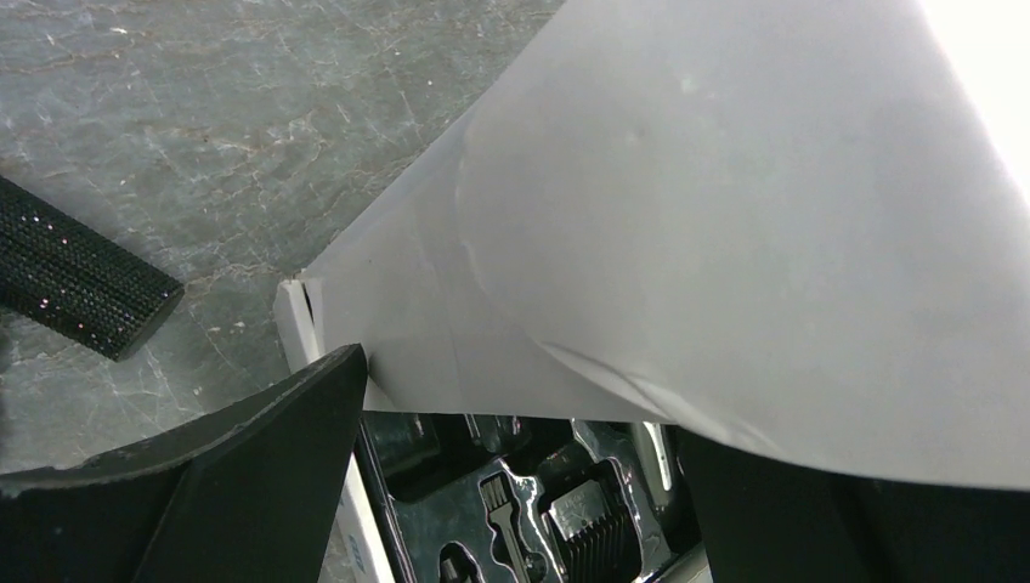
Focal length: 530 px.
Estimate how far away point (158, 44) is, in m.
0.259
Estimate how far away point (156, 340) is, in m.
0.230
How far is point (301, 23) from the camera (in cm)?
30.2
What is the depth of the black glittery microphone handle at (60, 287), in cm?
19.0
